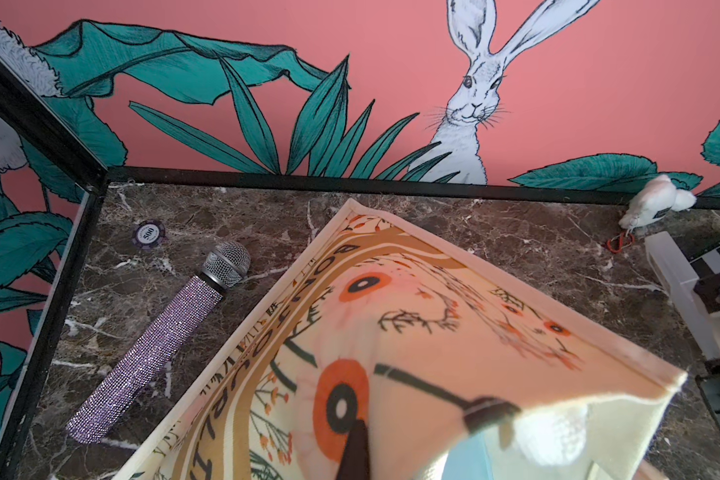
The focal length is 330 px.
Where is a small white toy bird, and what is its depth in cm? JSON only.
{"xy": [658, 198], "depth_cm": 48.5}
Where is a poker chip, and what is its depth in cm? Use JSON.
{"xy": [149, 233], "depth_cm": 44.9}
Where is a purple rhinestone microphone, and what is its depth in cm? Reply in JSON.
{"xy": [224, 268], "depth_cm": 39.9}
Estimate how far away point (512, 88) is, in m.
0.403
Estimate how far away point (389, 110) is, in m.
0.426
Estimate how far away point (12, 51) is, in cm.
34.3
